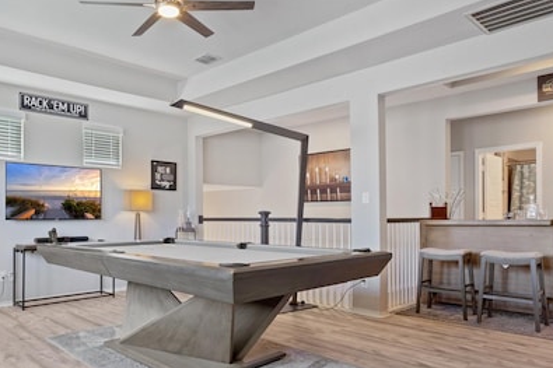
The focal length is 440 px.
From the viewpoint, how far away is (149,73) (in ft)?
19.7

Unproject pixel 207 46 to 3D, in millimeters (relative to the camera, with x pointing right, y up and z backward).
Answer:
(-819, 1578, -5162)

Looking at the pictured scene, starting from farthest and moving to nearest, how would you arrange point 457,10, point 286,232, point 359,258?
point 286,232, point 457,10, point 359,258

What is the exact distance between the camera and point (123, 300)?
5318 millimetres

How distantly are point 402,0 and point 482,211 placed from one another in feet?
13.0

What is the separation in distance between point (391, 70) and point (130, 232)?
409cm

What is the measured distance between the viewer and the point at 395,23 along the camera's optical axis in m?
4.13

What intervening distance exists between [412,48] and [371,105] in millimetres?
710

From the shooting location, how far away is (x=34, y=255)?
5176 mm

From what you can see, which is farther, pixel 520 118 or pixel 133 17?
pixel 520 118

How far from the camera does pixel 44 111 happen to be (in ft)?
17.8

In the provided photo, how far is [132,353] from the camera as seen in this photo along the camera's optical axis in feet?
9.93

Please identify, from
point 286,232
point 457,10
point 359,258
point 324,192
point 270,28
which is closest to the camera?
point 359,258

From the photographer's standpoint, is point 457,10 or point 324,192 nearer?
point 457,10

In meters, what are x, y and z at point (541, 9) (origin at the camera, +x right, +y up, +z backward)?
(2.05, 1.35, -3.79)

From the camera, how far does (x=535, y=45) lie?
4.04m

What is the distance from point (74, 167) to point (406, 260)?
4.42 metres

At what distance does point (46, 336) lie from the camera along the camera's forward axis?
360 centimetres

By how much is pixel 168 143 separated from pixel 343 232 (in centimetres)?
328

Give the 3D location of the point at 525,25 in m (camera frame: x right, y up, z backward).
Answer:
(2.09, 1.32, -4.08)

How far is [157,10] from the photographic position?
3454 mm

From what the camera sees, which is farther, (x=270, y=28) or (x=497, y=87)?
(x=497, y=87)

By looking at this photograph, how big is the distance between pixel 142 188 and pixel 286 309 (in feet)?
9.91
